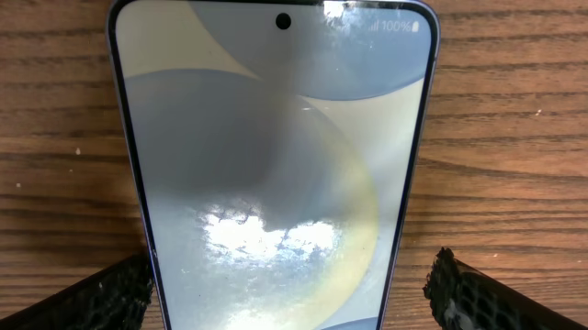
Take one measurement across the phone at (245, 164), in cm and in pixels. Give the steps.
Actual span ≈ 8.0 cm
Edge pixels: (131, 164), (413, 164)
Apparent span = 413 - 131 = 282 px
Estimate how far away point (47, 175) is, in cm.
8.1
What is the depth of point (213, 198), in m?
0.085
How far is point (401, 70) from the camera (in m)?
0.077
